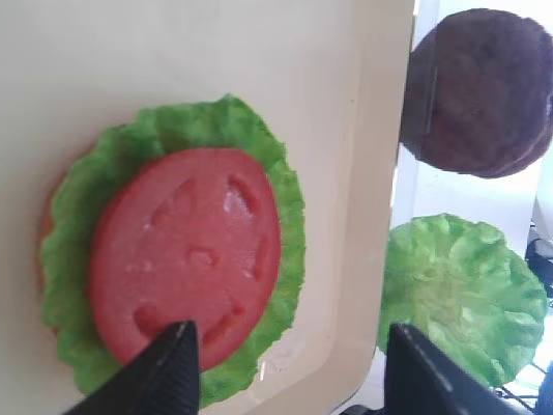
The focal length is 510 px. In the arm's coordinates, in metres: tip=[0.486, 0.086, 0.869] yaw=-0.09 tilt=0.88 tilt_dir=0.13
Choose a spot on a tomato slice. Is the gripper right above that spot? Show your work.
Tomato slice: pixel (185, 254)
Going straight down, the gripper lands at: (147, 292)
Error right in the image ~ 0.015 m
Error up in the image ~ 0.008 m
Image right, in the arm's axes = (cos(yaw), sin(yaw)) = (cos(-0.09), sin(-0.09)) = (0.996, -0.090)
Image up, in the arm's axes = (-sin(yaw), cos(yaw)) = (0.090, 0.996)
Move = error right * image right + error up * image up = 0.015 * (0.996, -0.090) + 0.008 * (0.090, 0.996) = (0.016, 0.007) m
Target = tip + move = (0.486, 0.086) + (0.016, 0.007) = (0.502, 0.093) m
Length of the move = sqrt(0.016**2 + 0.007**2) = 0.017 m
Lined up (within 0.02 m)? 0.017 < 0.02, so yes
